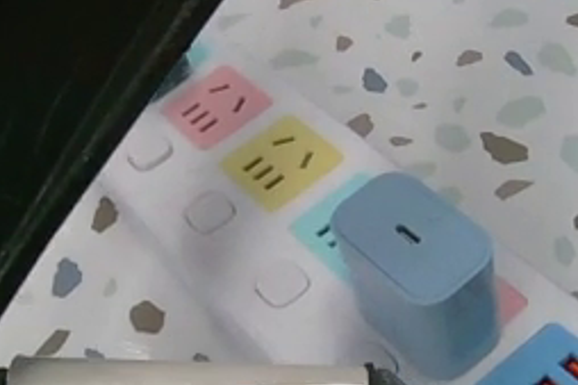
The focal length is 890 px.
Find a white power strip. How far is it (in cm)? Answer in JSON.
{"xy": [242, 224], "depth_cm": 30.2}
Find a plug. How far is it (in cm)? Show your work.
Pixel: (417, 258)
Opposite edges: (347, 198), (494, 345)
Apparent size = sqrt((494 - 347)^2 + (345 - 198)^2) = 208 px
Actual size ≈ 5.7 cm
Depth = focal length * actual size / apparent size = 890 * 5.7 / 208 = 24.4 cm
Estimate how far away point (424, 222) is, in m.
0.23
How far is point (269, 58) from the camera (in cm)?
39.6
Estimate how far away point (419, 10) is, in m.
0.39
